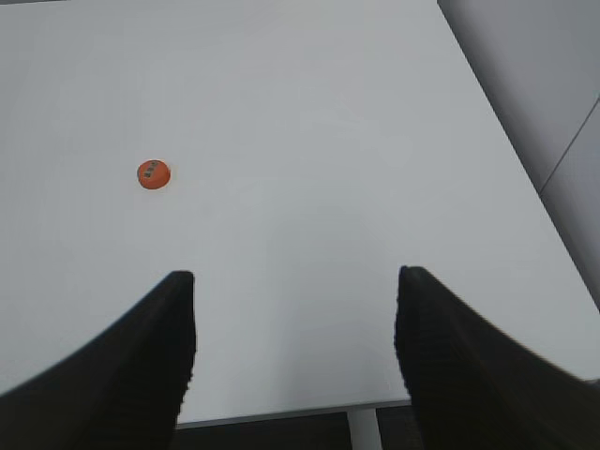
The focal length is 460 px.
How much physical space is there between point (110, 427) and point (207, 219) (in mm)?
376

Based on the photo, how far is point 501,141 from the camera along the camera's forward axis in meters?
0.503

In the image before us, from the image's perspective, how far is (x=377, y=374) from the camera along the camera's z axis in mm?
353

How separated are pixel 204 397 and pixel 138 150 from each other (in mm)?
273

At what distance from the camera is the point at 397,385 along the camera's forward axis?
0.349 metres

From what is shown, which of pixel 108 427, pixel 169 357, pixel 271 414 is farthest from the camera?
pixel 271 414

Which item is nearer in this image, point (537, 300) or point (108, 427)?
point (108, 427)

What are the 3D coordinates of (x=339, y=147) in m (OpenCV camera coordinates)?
(0.041, -0.065, 0.498)

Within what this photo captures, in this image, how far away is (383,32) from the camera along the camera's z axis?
2.072 ft

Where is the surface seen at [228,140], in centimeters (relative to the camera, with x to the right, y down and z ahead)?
(-8.1, -7.4, 50.5)

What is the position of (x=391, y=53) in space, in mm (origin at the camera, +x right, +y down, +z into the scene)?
(116, -200, 601)

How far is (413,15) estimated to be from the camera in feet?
2.150

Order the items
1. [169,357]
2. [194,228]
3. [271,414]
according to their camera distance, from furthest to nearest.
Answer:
[194,228], [271,414], [169,357]

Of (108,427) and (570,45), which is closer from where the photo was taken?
(108,427)

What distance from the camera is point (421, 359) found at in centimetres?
10.2

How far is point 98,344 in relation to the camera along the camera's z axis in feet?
0.273

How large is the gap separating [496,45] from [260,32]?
30.5 centimetres

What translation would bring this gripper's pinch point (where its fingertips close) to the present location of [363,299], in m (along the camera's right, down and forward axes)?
(0.053, 0.052, 0.269)

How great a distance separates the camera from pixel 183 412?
337 millimetres

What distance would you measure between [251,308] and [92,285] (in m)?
0.139

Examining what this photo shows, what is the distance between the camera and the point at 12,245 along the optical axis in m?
0.423

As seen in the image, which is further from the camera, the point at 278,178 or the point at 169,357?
the point at 278,178

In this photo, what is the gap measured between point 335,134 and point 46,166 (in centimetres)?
30.6

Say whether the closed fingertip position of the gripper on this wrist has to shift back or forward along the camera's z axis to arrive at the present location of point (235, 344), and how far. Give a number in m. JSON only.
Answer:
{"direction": "forward", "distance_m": 0.245}

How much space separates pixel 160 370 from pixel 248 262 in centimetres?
31.8

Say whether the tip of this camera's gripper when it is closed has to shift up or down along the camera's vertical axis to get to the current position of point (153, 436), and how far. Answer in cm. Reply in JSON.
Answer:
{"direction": "down", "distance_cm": 1.9}

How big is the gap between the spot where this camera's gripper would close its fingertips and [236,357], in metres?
0.260
